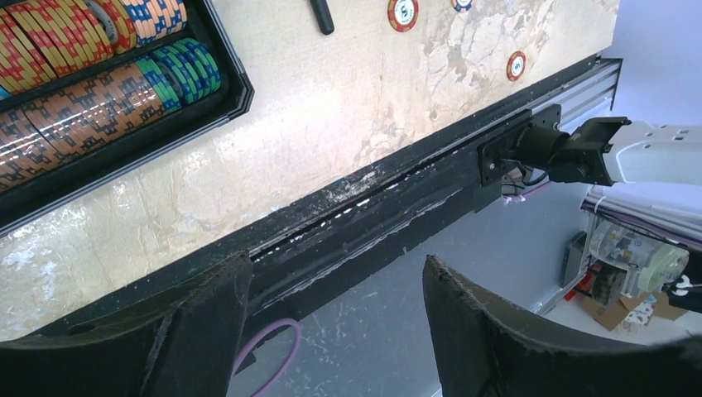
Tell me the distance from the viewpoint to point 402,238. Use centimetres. approximately 48.9 cm
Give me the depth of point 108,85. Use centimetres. approximately 22.1 cm
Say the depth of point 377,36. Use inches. approximately 14.3 in
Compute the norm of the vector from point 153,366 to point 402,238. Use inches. approximately 16.9 in
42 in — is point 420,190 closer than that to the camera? yes
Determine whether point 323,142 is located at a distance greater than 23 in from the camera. no
